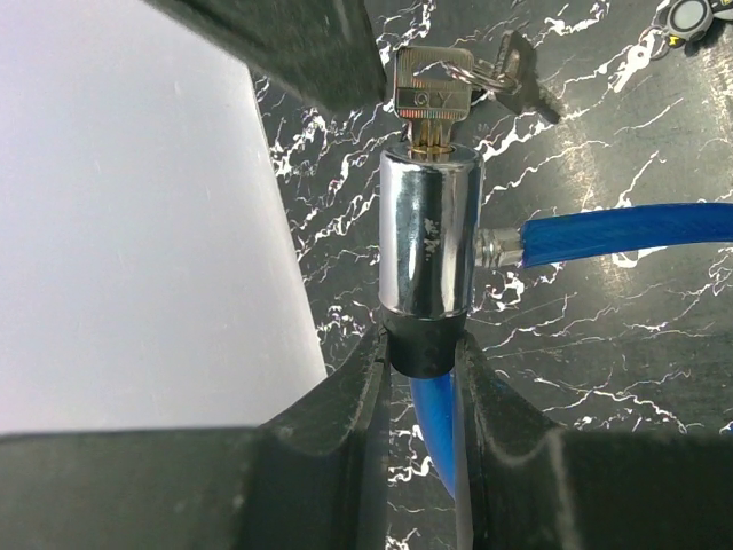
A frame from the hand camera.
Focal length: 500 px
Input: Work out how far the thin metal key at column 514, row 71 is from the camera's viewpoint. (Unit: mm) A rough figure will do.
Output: 126 mm
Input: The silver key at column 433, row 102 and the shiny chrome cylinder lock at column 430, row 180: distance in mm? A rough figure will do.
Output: 22 mm
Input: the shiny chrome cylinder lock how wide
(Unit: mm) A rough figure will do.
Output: 23 mm
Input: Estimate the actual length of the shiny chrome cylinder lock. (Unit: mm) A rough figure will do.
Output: 57 mm
